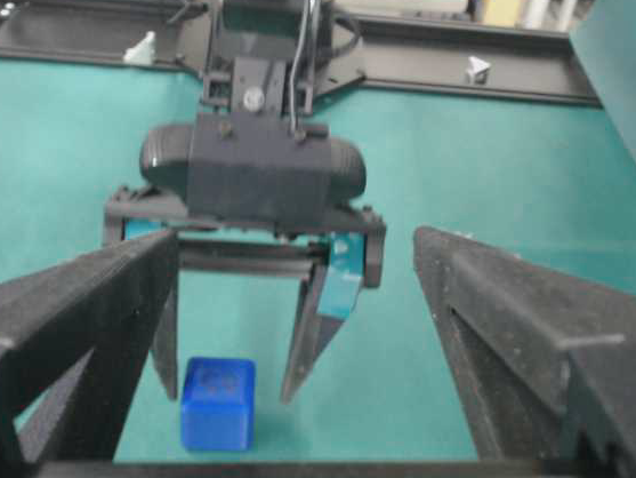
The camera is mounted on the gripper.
The block is approximately 3.7 cm in width.
Judging by eye, the black frame rail is 81.7 cm from the camera.
The image puts the block at a depth of 37.8 cm.
